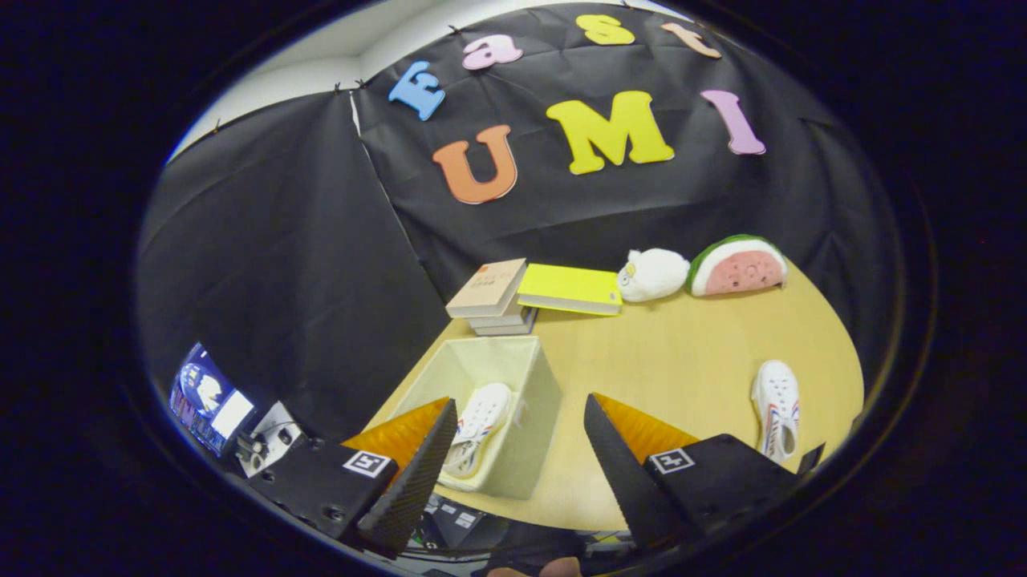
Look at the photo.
Q: Coming at the watermelon-slice plush at pixel (738, 266) from the side opposite the yellow book at pixel (571, 291): is that the left or right in the camera image?
A: right
Q: To decrease the gap between the yellow book at pixel (571, 291) and the watermelon-slice plush at pixel (738, 266) by moving only the yellow book at pixel (571, 291), do I sweep it left or right in the image?
A: right
